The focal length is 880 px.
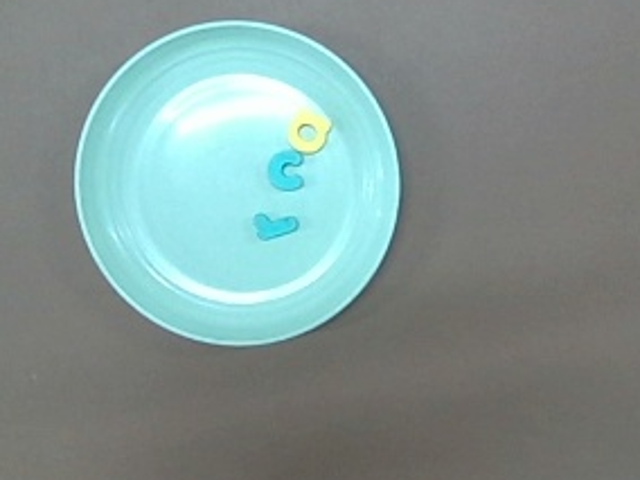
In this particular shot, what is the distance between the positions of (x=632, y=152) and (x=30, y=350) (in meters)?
0.408

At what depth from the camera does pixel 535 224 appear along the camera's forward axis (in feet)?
1.827

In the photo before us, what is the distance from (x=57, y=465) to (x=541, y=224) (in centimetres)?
35.4

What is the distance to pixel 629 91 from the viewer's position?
1.790ft

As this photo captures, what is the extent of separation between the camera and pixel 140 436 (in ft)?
1.898

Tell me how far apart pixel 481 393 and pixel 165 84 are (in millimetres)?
283

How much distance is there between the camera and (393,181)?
53.1cm

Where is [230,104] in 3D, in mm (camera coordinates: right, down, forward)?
(-55, -84, 547)

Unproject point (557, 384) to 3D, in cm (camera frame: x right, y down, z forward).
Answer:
(15.6, 9.5, 56.8)

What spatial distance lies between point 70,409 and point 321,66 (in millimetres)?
275

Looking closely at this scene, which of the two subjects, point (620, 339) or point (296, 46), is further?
point (620, 339)

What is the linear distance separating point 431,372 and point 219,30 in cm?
25.4

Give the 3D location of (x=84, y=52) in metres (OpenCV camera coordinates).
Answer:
(-0.147, -0.117, 0.551)

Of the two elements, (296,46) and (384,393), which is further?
(384,393)

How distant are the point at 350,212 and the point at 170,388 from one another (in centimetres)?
16.5

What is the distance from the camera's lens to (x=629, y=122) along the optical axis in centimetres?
54.8

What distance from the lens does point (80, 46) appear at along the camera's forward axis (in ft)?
1.806

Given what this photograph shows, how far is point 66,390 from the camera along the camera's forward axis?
576 mm

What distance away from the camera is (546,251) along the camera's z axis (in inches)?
21.99

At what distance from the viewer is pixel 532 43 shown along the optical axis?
0.544 meters

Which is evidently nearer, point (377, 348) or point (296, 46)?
point (296, 46)
